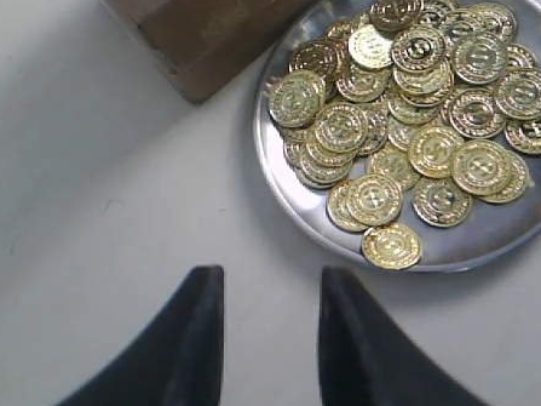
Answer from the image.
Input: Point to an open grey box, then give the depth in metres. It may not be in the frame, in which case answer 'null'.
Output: null
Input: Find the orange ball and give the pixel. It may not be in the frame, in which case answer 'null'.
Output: null
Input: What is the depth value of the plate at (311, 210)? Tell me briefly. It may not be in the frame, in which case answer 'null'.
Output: Roughly 0.366 m.
